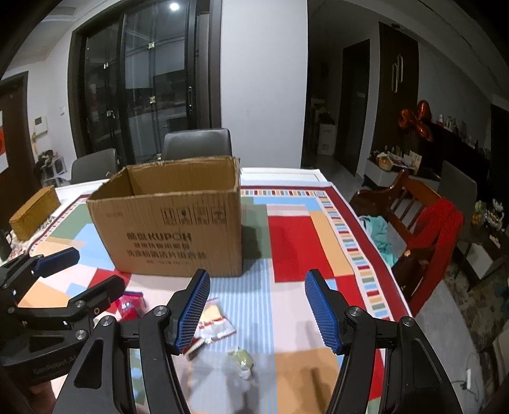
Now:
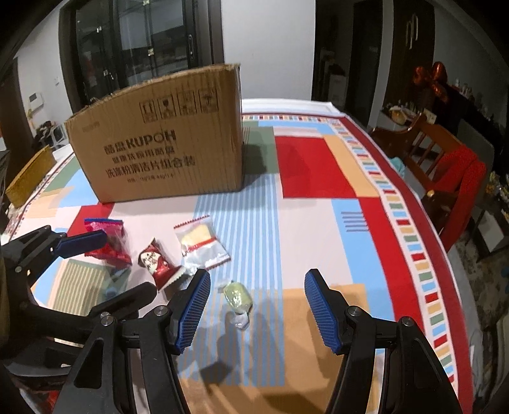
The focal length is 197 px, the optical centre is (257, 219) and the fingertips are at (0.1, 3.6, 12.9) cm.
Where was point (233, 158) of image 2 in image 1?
[236, 255]
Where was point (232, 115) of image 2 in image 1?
[237, 224]
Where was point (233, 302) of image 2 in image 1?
[240, 362]
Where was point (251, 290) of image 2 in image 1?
[252, 354]
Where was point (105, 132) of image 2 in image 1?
[128, 223]
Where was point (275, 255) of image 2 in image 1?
[269, 328]
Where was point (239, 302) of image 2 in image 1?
[244, 362]
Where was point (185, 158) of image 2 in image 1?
[198, 253]
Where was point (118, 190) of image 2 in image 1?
[136, 265]
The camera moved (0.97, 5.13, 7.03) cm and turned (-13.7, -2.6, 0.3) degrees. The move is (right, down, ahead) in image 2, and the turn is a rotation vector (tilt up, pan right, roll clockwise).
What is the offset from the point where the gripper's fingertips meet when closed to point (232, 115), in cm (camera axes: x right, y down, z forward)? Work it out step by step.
Match in image 1: (237, 224)
Lens distortion: too large to triangulate
Depth by eye ≈ 17.3 cm
Right of the camera ≈ -2.4 cm
Down from the camera ≈ -10.2 cm
Offset = (right, down, depth) − fingertips = (-2.4, -10.2, 17.3) − (0.1, 3.6, 12.9) = (-2.5, -13.8, 4.4) cm
Would closing now pinch that exact spot? no
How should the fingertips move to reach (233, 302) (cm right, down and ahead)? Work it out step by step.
Match in image 1: (240, 362)
Lens distortion: too large to triangulate
Depth by eye ≈ 15.2 cm
Right of the camera ≈ -2.0 cm
Down from the camera ≈ 6.9 cm
Offset = (right, down, depth) − fingertips = (-2.0, 6.9, 15.2) − (0.1, 3.6, 12.9) = (-2.1, 3.3, 2.3) cm
Would closing now pinch that exact spot? no
